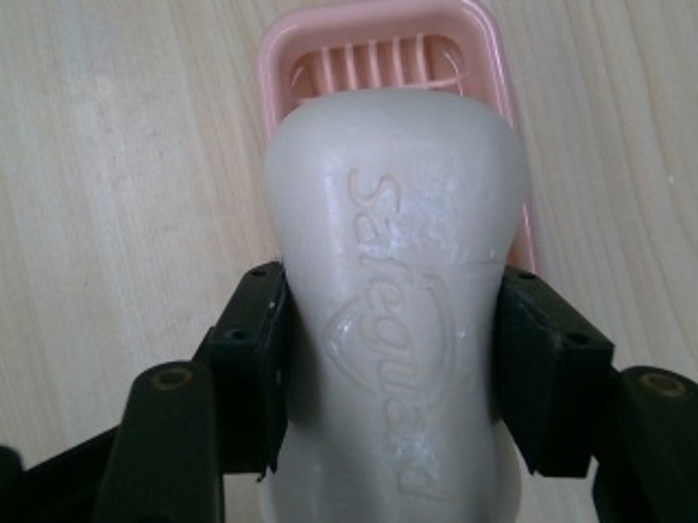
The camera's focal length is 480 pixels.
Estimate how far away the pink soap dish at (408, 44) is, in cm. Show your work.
Actual span ≈ 8.3 cm
Opposite edges: (258, 70), (502, 61)
Apparent span = sqrt((502 - 258)^2 + (70 - 61)^2) = 244 px
Depth = focal length * actual span / apparent span = 480 * 8.3 / 244 = 16.3 cm
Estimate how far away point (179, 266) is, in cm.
19.0
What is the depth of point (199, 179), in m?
0.192
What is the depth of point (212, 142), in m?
0.193
